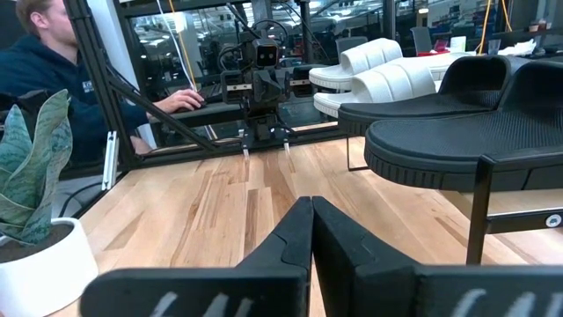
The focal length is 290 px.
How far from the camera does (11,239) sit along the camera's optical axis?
32.1 centimetres

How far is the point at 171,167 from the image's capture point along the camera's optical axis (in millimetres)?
733

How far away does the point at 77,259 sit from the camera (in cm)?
33.5

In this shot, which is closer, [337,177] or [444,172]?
[444,172]

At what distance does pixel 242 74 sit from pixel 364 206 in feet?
1.13

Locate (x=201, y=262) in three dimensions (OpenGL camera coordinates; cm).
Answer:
(-11.2, -13.5, -37.2)

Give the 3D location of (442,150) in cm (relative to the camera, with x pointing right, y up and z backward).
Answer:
(12.9, 0.8, -23.5)

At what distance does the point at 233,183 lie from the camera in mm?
596

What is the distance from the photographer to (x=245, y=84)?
0.58 meters

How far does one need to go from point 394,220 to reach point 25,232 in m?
0.45

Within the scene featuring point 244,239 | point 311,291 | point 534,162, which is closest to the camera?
point 534,162

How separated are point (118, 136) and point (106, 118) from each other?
0.05m

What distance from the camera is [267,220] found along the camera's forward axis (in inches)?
17.60

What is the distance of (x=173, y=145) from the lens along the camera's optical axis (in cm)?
82.2

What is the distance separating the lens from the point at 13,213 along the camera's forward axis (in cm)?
29.2

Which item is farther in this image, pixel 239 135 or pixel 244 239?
pixel 239 135

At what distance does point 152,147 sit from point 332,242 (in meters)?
0.84

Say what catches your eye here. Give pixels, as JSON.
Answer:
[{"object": "person", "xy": [53, 80]}]
